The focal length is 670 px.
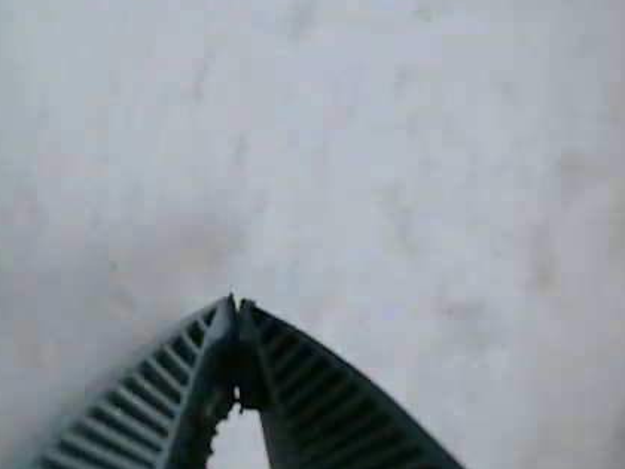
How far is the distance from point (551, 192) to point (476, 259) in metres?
0.03

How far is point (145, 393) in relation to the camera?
4.01 inches

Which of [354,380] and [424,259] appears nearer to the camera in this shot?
[354,380]

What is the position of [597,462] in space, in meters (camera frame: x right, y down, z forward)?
(0.061, 0.049, 0.151)

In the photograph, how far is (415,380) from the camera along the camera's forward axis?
153 mm

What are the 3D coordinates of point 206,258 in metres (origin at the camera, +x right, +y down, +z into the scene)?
(-0.025, 0.006, 0.156)

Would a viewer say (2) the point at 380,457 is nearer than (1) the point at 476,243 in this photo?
Yes

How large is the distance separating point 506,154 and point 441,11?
0.137 ft

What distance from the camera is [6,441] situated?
14.4 centimetres

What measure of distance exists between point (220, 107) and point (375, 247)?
51 millimetres

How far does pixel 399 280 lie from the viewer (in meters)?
0.16

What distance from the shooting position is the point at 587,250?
16.3cm

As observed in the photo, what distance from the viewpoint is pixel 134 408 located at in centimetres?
9.8

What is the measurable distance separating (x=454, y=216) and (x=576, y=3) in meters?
0.07

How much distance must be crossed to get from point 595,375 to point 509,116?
0.06 metres

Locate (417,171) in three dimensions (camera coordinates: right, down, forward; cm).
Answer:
(2.5, -1.5, 16.5)

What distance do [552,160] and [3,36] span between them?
14.1 cm

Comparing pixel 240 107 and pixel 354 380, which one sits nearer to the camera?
pixel 354 380

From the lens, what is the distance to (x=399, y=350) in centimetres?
15.5

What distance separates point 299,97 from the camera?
0.548 feet

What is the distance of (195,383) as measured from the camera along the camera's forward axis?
104mm
